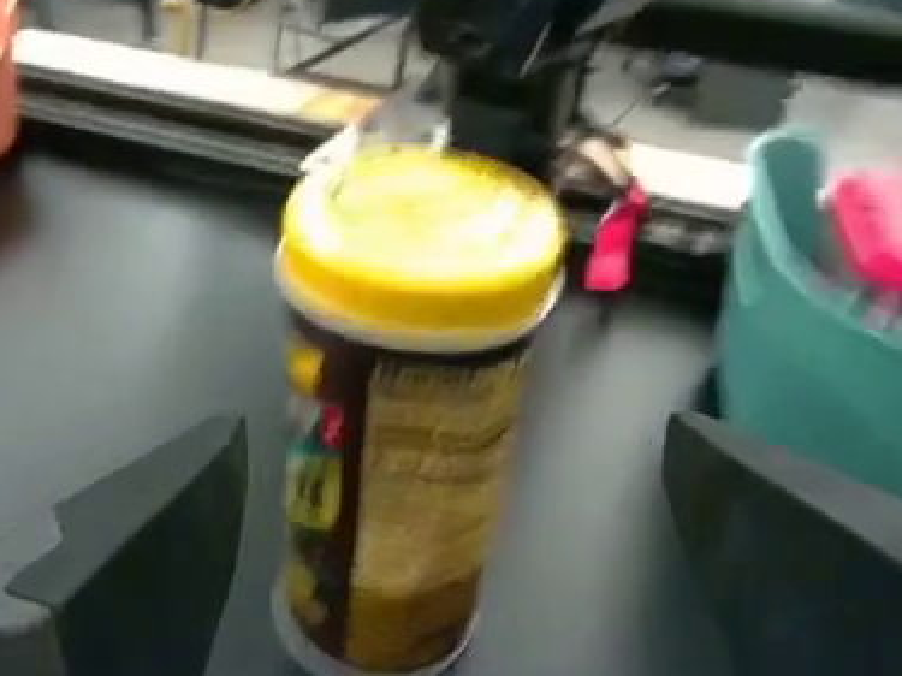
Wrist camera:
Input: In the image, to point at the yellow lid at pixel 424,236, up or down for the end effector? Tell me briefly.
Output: Up, toward the yellow lid at pixel 424,236.
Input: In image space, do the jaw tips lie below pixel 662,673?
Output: No.
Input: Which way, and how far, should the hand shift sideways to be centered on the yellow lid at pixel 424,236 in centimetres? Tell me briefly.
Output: Something like 0.5 centimetres left.
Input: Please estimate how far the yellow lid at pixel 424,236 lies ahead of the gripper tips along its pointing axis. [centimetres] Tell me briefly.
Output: About 2.5 centimetres along the axis.
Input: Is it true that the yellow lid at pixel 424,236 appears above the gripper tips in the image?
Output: Yes.
